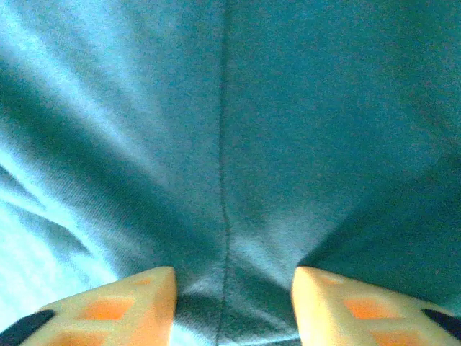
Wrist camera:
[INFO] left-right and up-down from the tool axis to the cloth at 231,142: left 1 mm, up 45 mm
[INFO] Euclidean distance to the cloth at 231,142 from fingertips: 46 mm
